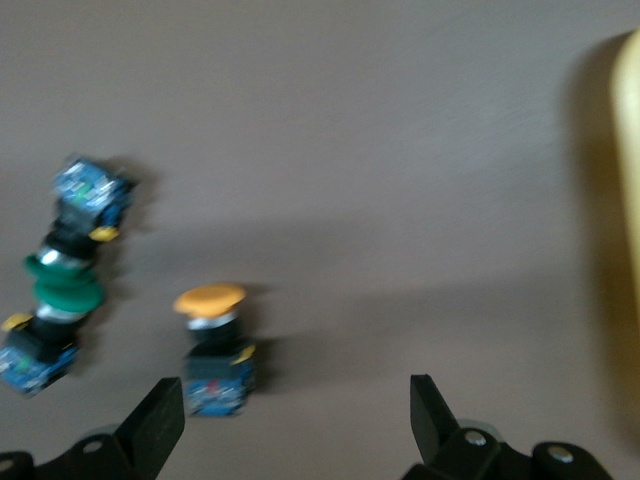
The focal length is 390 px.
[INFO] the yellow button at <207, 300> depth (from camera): 9.2 inches.
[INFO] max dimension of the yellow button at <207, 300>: 1.5 inches.
